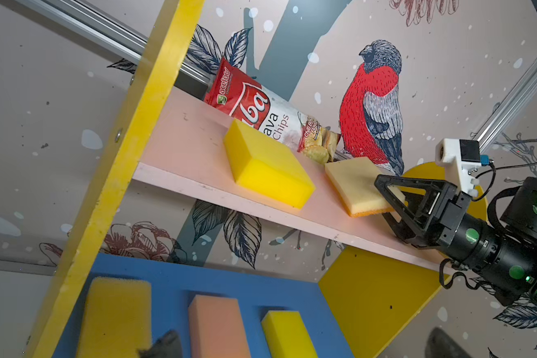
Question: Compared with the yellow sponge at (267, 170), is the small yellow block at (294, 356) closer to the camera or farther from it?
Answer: farther

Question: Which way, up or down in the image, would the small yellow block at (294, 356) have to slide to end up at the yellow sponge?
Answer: up

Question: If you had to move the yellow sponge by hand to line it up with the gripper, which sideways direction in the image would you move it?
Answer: right

